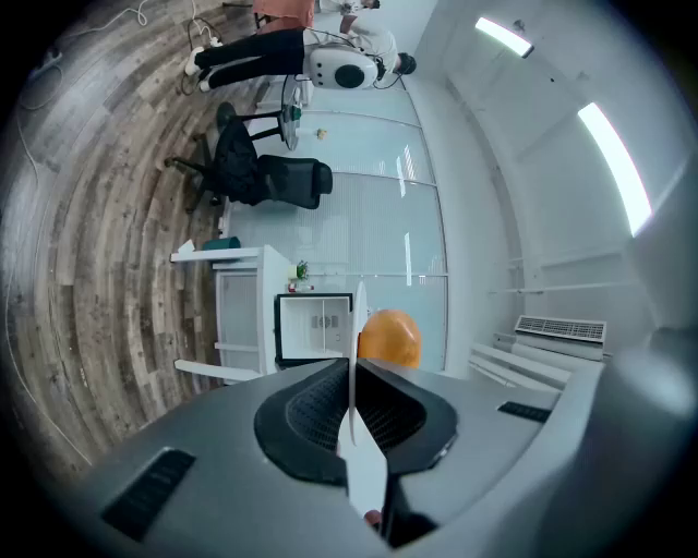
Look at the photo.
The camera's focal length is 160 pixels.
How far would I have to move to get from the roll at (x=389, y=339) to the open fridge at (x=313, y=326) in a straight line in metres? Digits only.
1.07
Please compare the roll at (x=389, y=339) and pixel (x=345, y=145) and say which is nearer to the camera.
roll at (x=389, y=339)
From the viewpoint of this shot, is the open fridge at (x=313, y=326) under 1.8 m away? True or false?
true
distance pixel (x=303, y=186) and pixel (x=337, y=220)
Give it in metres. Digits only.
0.44
